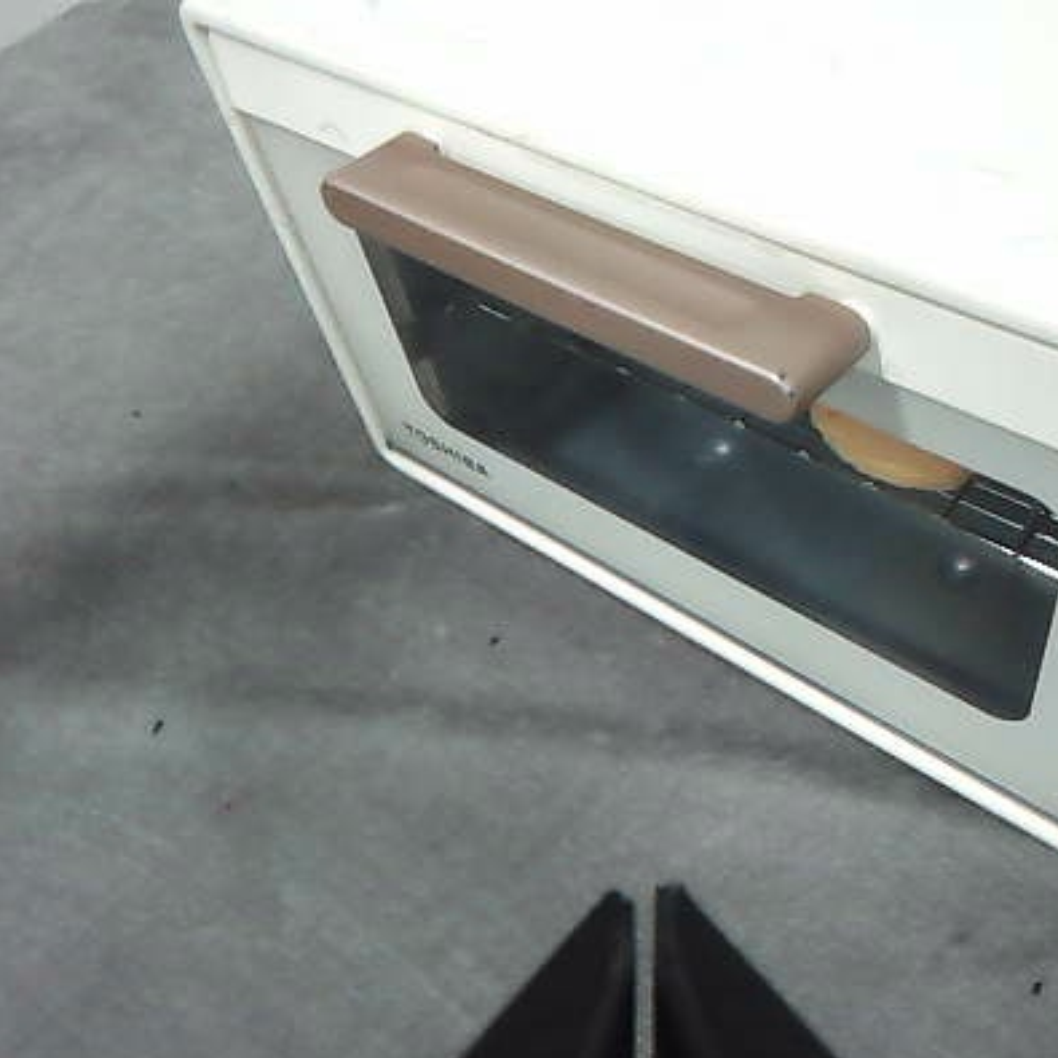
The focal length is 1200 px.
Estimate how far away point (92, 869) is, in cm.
41.0
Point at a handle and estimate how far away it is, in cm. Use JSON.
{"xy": [762, 349], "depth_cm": 22.8}
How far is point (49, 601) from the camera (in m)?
0.48
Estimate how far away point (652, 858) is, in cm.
38.4
